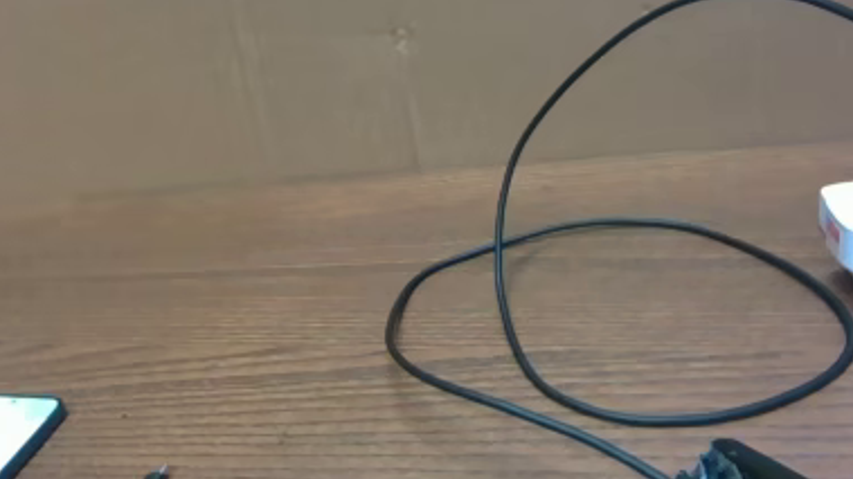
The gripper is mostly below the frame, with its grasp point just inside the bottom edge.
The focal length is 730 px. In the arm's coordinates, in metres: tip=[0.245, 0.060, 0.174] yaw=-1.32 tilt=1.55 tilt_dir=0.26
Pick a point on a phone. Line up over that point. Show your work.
Phone: at (5, 423)
Going straight down, the gripper lands: below the image
Error right in the image ≈ -0.243 m
Error up in the image ≈ 0.256 m
Image right, in the arm's axes = (cos(yaw), sin(yaw)) = (cos(-1.32), sin(-1.32)) = (0.248, -0.969)
Image up, in the arm's axes = (-sin(yaw), cos(yaw)) = (0.969, 0.248)
Move = error right * image right + error up * image up = -0.243 * (0.248, -0.969) + 0.256 * (0.969, 0.248) = (0.188, 0.299) m
Goal = tip + move = (0.245, 0.060) + (0.188, 0.299) = (0.433, 0.359) m
Length of the move = sqrt(0.188^2 + 0.299^2) = 0.353 m
Already lined up (within 0.02 m)? 0.353 >= 0.02, so no
